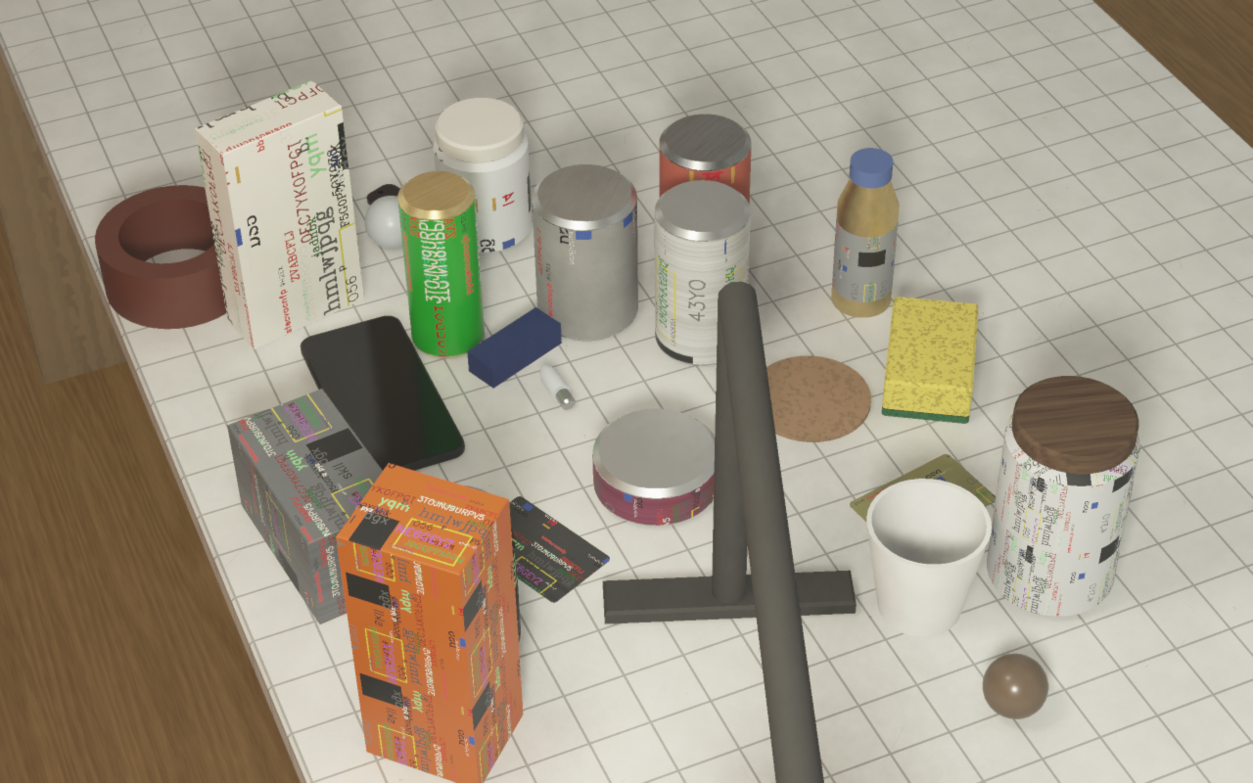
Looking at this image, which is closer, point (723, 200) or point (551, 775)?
point (551, 775)

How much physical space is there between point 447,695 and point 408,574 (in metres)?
0.096

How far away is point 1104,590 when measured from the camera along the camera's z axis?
1.430 metres

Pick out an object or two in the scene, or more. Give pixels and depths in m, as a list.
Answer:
- jar (489, 164): 1.653 m
- coaster (816, 398): 1.582 m

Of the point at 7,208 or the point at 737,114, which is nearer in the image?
the point at 737,114

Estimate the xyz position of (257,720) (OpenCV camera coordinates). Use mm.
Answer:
(-368, 329, 2257)

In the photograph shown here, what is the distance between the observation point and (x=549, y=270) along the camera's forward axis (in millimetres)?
1599

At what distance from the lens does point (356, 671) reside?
131.0 centimetres

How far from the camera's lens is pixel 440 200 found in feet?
5.059

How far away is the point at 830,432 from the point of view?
155.7 centimetres

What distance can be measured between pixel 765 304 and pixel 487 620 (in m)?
0.471

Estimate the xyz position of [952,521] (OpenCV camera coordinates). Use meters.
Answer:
(0.206, 0.082, 1.427)

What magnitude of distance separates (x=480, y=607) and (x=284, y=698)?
0.202 m

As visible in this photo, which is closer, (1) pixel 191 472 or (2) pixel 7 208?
(1) pixel 191 472

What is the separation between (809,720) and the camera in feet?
3.402

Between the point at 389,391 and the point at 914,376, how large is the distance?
0.367 metres

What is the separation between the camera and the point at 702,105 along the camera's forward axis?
1.850 meters

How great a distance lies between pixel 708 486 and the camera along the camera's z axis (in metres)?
1.492
